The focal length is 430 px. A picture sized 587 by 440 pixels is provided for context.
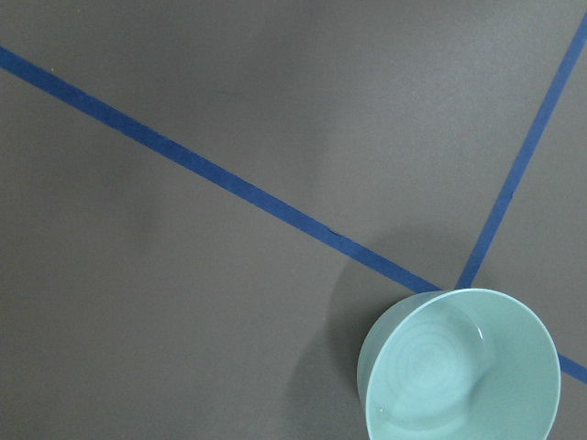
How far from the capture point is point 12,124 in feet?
0.734

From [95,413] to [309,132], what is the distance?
7.93 inches

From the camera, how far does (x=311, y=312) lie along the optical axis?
0.847 feet

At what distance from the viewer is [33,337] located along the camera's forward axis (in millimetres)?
230

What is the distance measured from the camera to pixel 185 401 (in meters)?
0.246

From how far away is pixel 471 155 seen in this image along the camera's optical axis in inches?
10.75

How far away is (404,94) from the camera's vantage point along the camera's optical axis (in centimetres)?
26.3

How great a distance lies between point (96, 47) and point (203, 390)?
201 mm

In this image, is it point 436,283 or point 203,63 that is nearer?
point 203,63

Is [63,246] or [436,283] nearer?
[63,246]

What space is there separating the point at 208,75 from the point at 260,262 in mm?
111

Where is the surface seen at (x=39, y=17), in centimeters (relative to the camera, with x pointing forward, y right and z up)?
(22.4, -13.4, 10.8)

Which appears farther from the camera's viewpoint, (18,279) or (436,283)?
(436,283)

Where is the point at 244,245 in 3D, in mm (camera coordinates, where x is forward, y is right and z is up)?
(249, -29, -14)

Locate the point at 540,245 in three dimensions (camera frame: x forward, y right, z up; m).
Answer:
(0.285, 0.166, -0.016)

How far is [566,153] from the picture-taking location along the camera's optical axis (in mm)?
286

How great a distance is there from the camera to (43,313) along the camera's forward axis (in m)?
0.230

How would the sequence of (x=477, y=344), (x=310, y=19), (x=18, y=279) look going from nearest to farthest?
1. (x=18, y=279)
2. (x=310, y=19)
3. (x=477, y=344)

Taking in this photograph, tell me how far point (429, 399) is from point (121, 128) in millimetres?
246

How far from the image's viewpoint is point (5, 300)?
0.227 metres

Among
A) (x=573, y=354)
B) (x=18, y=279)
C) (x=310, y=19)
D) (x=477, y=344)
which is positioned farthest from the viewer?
(x=573, y=354)

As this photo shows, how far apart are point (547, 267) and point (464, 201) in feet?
0.251

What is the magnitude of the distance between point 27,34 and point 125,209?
10.4 cm
